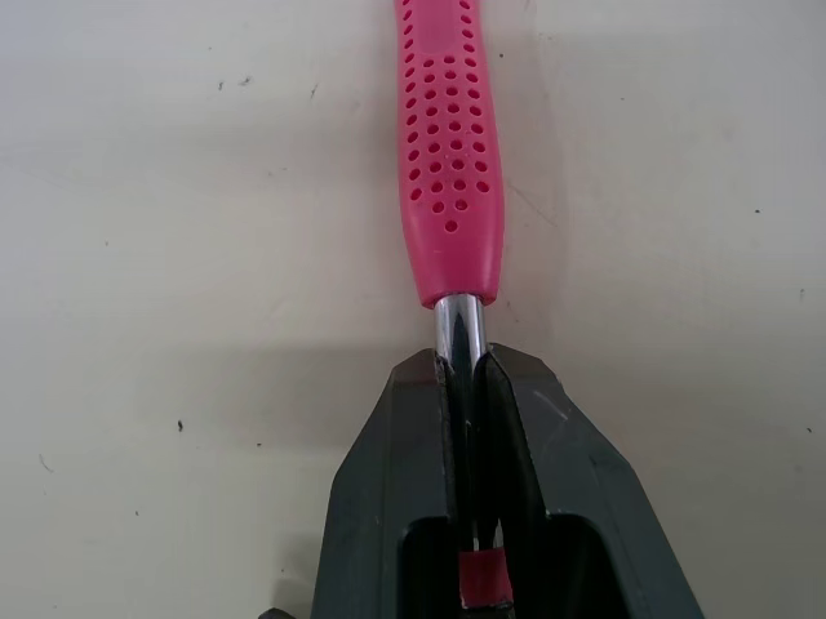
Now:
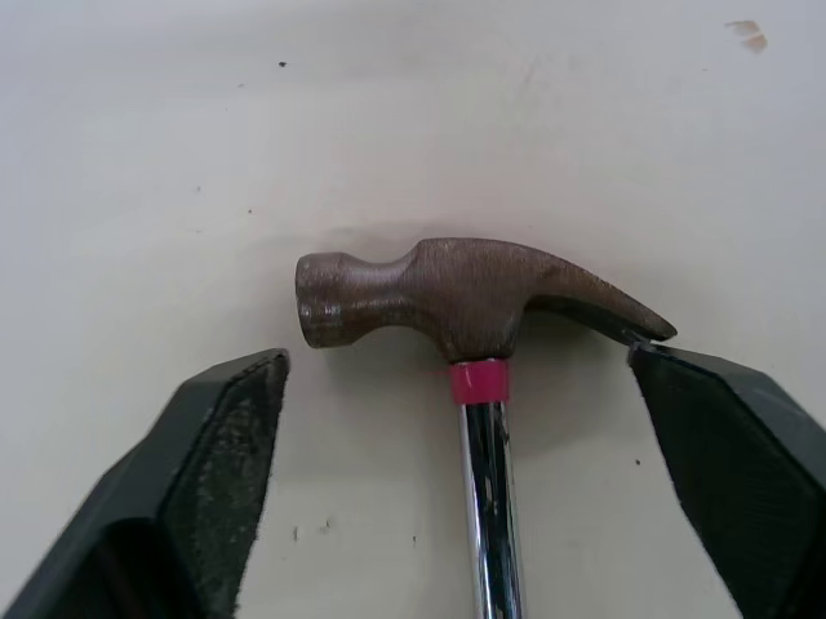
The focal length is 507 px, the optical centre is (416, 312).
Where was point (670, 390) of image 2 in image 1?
on the gripper
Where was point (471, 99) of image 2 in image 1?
out of view
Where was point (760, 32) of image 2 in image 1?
out of view
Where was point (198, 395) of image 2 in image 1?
on the gripper
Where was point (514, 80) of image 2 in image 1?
out of view
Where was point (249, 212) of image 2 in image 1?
out of view
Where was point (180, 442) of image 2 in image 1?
on the gripper
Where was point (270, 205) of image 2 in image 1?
out of view
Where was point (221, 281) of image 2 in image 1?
out of view
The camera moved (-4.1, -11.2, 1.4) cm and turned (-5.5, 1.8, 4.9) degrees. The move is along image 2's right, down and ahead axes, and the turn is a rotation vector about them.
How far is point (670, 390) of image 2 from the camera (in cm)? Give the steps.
Match in image 1: it moves with the camera, so can't triangulate
Depth by eye ≈ 8.8 cm
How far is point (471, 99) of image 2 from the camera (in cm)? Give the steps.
Match in image 1: out of view, so can't triangulate
Depth by eye ≈ 12.6 cm
